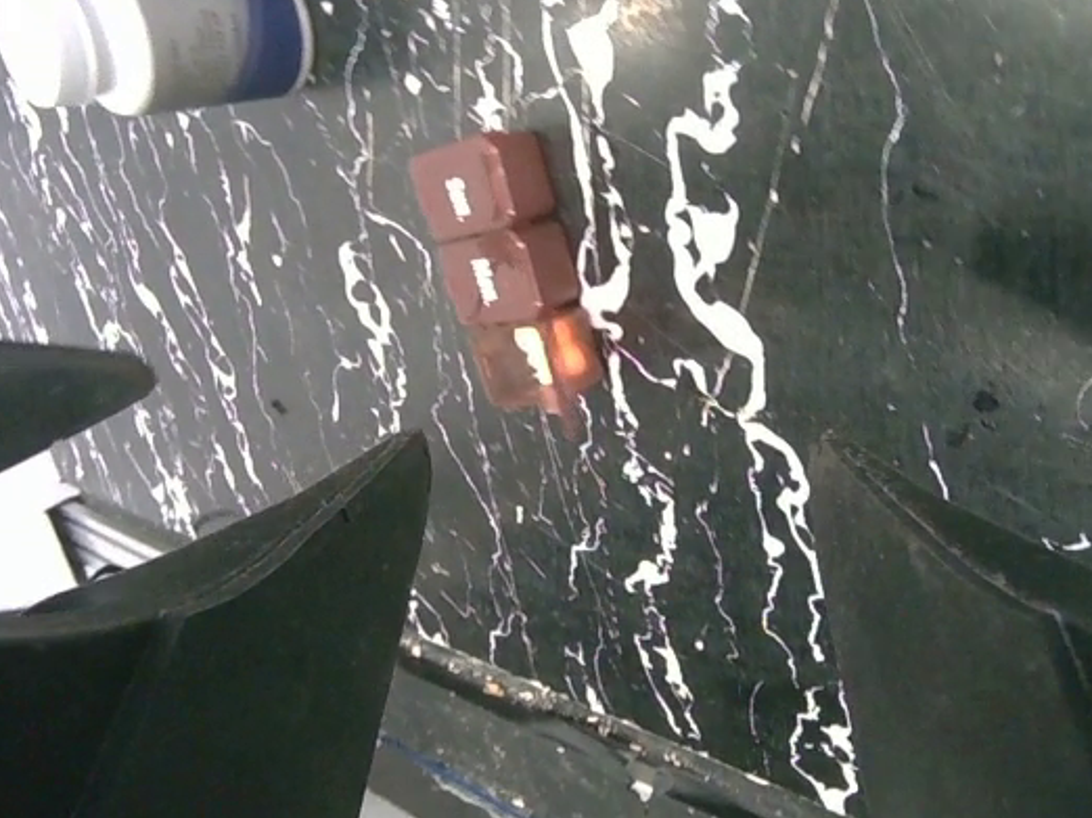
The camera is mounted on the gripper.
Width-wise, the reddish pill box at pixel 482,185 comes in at three centimetres.
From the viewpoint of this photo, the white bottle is twenty-five centimetres away.
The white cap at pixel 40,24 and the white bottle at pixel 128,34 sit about two centimetres from each other.
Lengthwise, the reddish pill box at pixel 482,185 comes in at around four centimetres.
